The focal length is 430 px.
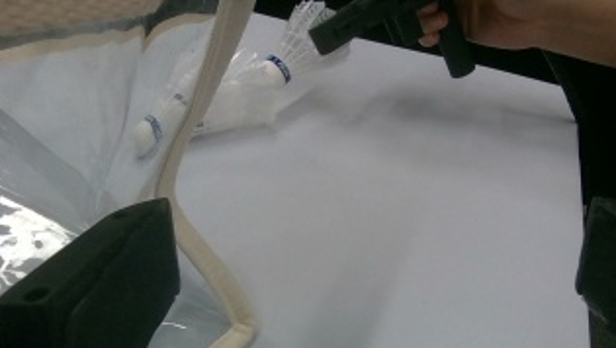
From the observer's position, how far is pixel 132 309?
0.07 meters

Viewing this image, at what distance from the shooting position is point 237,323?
179 millimetres

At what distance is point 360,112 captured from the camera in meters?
0.39

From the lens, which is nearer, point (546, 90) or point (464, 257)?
point (464, 257)

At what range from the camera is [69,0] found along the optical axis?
0.215ft

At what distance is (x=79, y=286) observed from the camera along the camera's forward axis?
0.204ft

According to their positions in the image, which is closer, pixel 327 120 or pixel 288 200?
pixel 288 200

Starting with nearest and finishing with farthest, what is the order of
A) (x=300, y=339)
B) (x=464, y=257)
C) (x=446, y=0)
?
(x=300, y=339)
(x=464, y=257)
(x=446, y=0)

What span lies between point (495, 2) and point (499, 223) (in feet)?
0.63

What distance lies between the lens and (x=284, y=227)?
0.25 m

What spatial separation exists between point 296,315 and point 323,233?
0.06 meters

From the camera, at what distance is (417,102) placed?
43.2 centimetres

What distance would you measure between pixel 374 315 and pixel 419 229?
3.04 inches

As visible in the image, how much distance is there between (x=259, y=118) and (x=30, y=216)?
0.18m

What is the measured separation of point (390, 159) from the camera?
0.33 metres

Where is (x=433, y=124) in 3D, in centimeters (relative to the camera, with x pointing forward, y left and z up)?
(39.3, -11.8, 4.7)

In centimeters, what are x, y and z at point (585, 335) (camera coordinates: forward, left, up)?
(19.5, -13.5, -7.8)

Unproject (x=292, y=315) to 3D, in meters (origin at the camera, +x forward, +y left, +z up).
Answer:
(0.193, 0.007, -0.065)

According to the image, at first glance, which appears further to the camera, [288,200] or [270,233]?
[288,200]

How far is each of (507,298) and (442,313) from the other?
4.0cm

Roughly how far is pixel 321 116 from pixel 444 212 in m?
0.15

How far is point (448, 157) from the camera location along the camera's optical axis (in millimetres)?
339

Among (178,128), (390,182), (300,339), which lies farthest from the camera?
(390,182)
